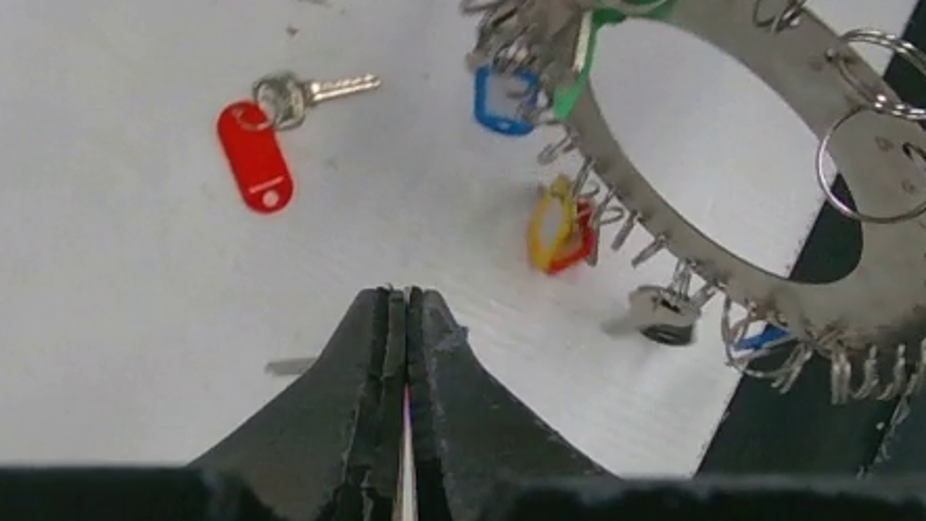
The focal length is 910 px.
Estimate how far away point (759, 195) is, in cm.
37.6
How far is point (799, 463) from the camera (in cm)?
35.7
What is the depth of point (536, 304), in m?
0.369
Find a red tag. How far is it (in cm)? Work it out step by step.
Position in the image: (247, 137)
Edges: (234, 102), (276, 210)
Apparent span = sqrt((276 - 234)^2 + (210 - 102)^2) = 116 px
True span: about 4.8 cm
Depth = focal length * true span / apparent span = 910 * 4.8 / 116 = 37.7 cm
